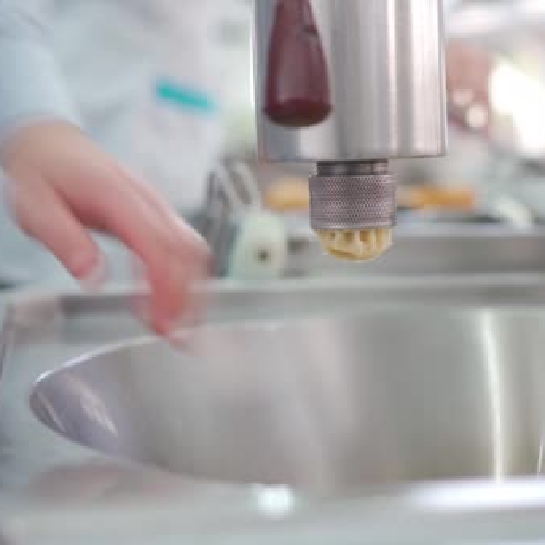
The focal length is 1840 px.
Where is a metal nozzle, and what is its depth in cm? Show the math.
Position in the image: (352, 196)
Edge pixels: (311, 199), (394, 193)
Size in pixels = √((394 - 311)² + (199 - 193)²) = 83 px
Real size ≈ 3.9 cm
Distance from the camera = focal length · real size / size in pixels = 1840 · 3.9 / 83 = 86.5 cm
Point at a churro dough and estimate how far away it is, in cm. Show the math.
Position in the image: (356, 244)
Edge pixels: (322, 244), (391, 244)
Size in pixels = 391 - 322 = 69 px
Real size ≈ 3.3 cm
Distance from the camera = focal length · real size / size in pixels = 1840 · 3.3 / 69 = 88.0 cm
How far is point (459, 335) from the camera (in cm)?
116.2
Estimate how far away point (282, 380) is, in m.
1.10
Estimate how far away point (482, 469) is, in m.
1.10
